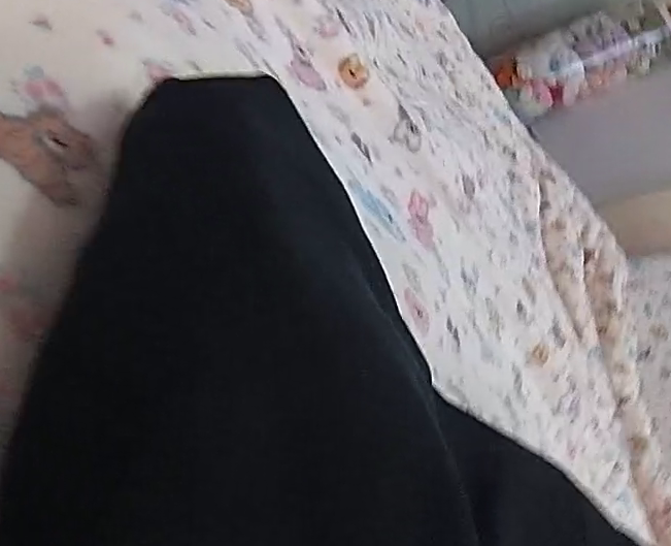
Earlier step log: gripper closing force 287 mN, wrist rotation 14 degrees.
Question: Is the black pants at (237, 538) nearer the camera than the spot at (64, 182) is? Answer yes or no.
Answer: yes

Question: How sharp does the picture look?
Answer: Rather soft and blurry

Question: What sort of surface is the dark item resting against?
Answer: Pale fabric with colourful little prints

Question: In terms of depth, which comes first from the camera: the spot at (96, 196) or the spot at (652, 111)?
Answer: the spot at (96, 196)

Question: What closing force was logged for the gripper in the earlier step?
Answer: 287 mN

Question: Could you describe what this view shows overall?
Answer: A large piece of plain black fabric, which looks like a trouser leg, fills much of the lower left. Behind it is pale fabric covered in small colourful printed figures, with some wrinkles on the right. At the top right there is a blurry cluster of pink, white and orange shapes near a grey area.

